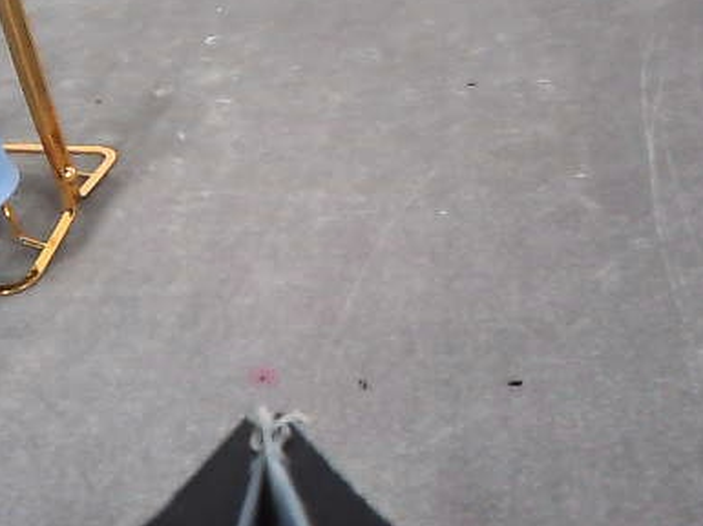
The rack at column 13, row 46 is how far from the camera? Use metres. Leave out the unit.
0.342
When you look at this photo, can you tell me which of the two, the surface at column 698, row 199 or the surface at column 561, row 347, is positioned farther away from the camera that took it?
surface at column 698, row 199
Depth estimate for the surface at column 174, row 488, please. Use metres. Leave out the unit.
0.259
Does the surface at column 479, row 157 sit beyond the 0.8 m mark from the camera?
No.
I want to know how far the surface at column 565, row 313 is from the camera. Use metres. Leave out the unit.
0.319
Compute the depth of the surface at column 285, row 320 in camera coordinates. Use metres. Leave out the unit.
0.322
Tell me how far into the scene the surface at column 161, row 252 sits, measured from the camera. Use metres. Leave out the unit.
0.363
